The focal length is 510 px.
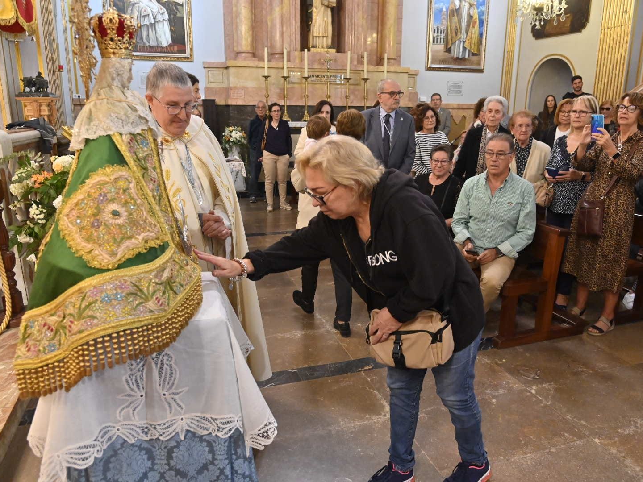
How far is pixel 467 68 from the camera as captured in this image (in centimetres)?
1248

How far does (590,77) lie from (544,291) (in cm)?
844

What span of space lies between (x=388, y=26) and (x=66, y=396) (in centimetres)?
1144

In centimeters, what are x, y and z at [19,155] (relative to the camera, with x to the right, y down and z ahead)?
(-190, -54, 324)

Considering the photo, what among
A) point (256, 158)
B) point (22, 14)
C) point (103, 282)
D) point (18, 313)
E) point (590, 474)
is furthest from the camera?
point (256, 158)

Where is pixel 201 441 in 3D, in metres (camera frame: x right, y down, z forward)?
(-0.41, 0.68, 1.73)

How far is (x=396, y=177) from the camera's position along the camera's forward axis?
5.74 ft

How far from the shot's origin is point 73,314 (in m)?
1.35

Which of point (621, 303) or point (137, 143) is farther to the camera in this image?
point (621, 303)

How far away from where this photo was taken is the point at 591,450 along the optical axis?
2.48 metres

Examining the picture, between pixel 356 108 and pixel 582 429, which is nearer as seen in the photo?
pixel 582 429

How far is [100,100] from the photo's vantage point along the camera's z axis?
145 cm

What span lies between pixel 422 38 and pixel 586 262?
31.9 feet

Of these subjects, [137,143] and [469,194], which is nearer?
[137,143]

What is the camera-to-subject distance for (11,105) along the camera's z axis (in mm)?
6672

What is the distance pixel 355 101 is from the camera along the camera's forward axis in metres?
10.9

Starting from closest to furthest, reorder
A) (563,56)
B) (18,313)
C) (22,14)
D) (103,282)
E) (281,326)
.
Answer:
(103,282) < (18,313) < (281,326) < (22,14) < (563,56)

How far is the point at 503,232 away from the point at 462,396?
1889mm

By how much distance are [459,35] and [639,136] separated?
9.73 meters

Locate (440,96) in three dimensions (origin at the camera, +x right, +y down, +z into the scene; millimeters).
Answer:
(2366, -2880, 10021)

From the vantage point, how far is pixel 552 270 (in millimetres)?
3659

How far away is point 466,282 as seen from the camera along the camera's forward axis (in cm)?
190

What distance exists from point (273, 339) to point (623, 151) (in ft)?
9.66
